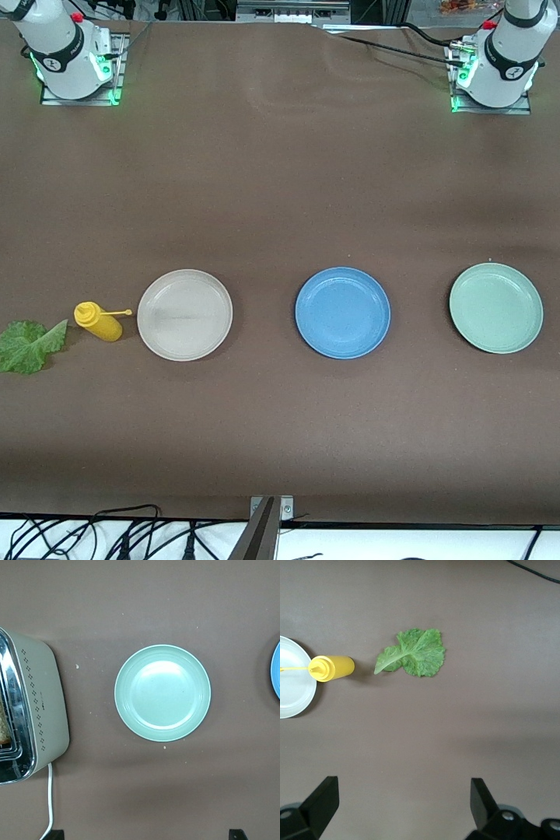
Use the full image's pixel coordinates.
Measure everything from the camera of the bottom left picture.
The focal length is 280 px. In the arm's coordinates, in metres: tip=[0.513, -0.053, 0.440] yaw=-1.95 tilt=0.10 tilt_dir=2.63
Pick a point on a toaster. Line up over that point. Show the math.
Toaster: at (42, 708)
Going straight down, the gripper lands at: (163, 720)
Gap right in the image ≈ -0.204 m
Gap up in the image ≈ 0.044 m
Image right, in the arm's axes = (cos(yaw), sin(yaw)) = (cos(-1.95), sin(-1.95)) = (-0.370, -0.929)
Image up, in the arm's axes = (-sin(yaw), cos(yaw)) = (0.929, -0.370)
Move = gap right × image right + gap up × image up = -0.204 × (-0.370, -0.929) + 0.044 × (0.929, -0.370) = (0.116, 0.173) m
Target = tip + move = (0.513, -0.053) + (0.116, 0.173) = (0.629, 0.120) m
Distance to move = √(0.116² + 0.173²) = 0.208 m
Lined up before moving (within 0.02 m)? 0.208 ≥ 0.02, so no
